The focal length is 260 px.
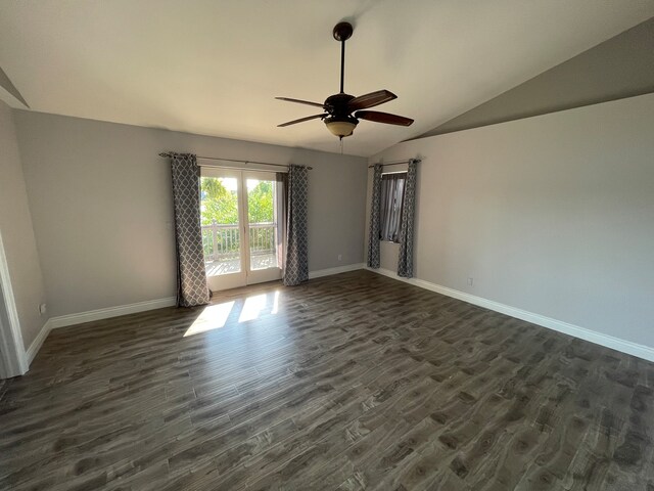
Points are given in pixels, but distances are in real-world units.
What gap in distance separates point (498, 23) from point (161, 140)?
13.4 feet

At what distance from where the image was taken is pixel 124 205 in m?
3.38

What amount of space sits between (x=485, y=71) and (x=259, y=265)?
174 inches

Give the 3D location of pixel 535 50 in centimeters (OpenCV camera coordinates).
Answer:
(233, -217, 288)

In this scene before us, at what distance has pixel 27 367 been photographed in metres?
2.36

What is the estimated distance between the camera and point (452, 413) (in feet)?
6.42

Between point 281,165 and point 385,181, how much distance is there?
85.7 inches

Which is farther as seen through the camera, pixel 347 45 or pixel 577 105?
pixel 577 105

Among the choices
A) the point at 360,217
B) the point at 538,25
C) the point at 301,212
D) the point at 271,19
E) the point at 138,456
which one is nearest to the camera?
the point at 138,456

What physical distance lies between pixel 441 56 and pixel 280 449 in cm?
389

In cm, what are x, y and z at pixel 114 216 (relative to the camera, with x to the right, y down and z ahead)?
(-275, -38, 334)

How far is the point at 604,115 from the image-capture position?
111 inches

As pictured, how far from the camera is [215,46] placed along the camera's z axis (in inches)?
90.9

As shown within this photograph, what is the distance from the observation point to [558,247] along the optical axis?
325 cm

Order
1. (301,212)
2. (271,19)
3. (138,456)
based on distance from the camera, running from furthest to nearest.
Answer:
(301,212), (271,19), (138,456)

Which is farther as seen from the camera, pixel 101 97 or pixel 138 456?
pixel 101 97

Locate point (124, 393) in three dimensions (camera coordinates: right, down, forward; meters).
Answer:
(-1.68, 1.22, 2.13)

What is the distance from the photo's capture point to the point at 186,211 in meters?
3.69

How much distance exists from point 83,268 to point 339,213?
4.13m

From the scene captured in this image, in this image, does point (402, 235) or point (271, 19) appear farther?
point (402, 235)

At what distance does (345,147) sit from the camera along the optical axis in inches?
197

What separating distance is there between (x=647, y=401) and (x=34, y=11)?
5537 millimetres

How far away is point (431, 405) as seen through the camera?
2.04 m
